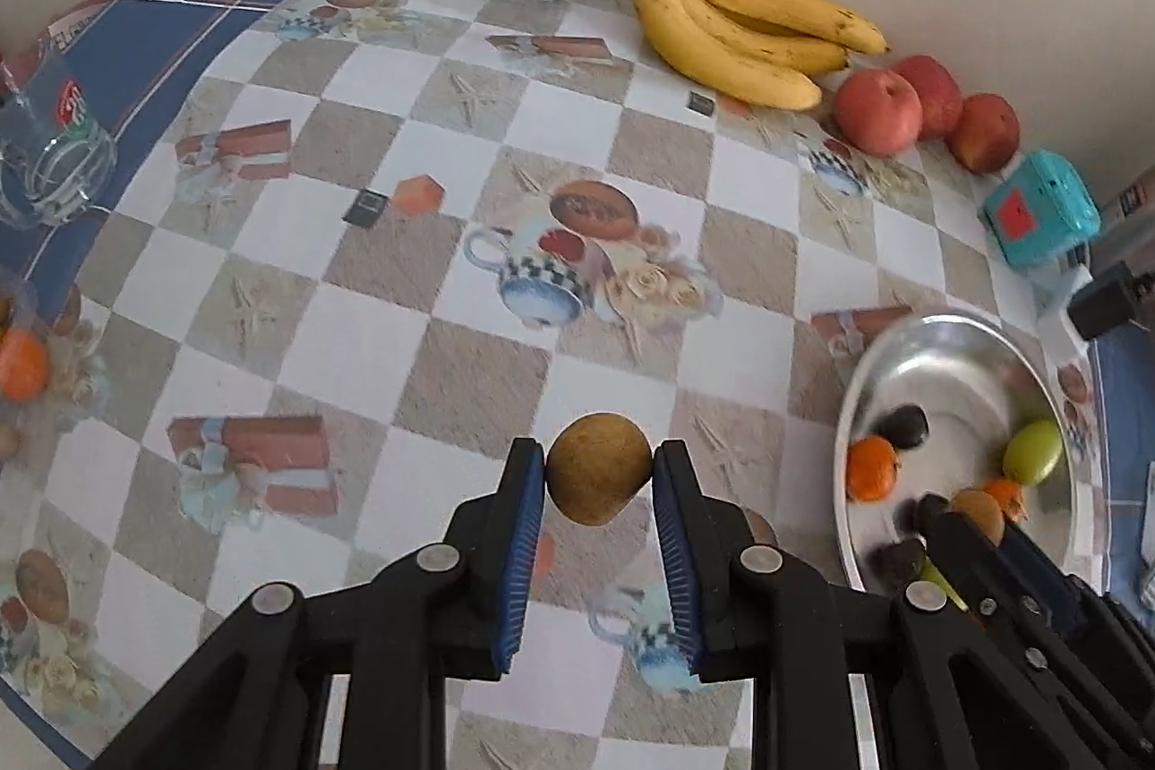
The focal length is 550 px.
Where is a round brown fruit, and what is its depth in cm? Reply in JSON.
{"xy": [598, 469], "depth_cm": 11.3}
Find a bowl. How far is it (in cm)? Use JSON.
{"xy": [932, 351], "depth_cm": 31.2}
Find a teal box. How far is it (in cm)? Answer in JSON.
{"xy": [1039, 208], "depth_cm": 33.8}
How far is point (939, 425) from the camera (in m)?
0.301
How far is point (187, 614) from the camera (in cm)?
18.3
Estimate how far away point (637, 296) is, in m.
0.302
